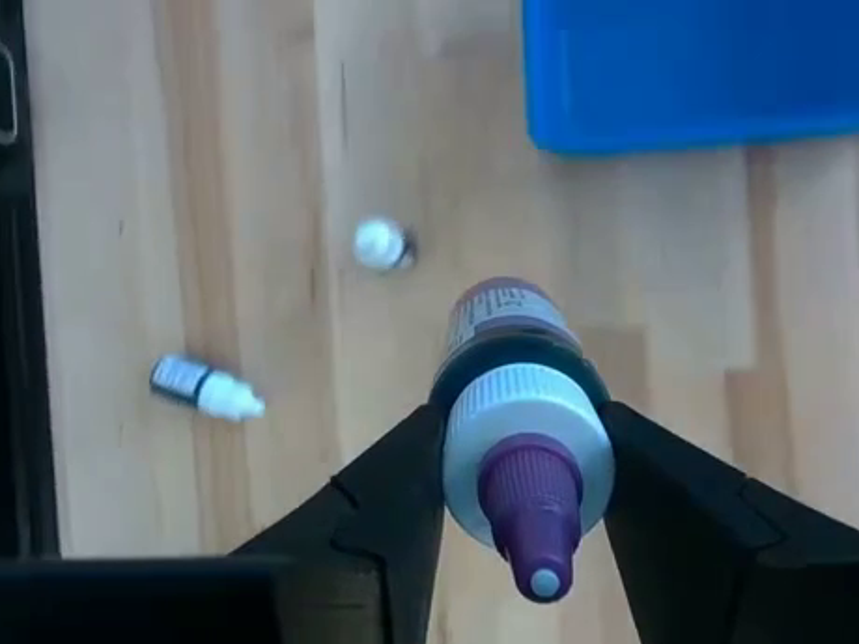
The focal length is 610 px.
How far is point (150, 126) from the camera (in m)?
0.275
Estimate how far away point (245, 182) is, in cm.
27.0
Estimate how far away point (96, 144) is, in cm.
27.8
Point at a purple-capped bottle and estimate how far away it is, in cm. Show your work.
Pixel: (529, 463)
Edge pixels: (445, 449), (603, 431)
Apparent span = √((603 - 445)² + (449 - 431)²) = 159 px
True span ≈ 2.4 cm
Depth = focal length × true span / apparent span = 610 × 2.4 / 159 = 9.2 cm
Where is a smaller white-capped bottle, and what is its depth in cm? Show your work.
Pixel: (193, 383)
Edge pixels: (156, 367), (262, 412)
Apparent span = √((262 - 156)² + (412 - 367)²) = 115 px
True span ≈ 4.9 cm
Depth = focal length × true span / apparent span = 610 × 4.9 / 115 = 26.0 cm
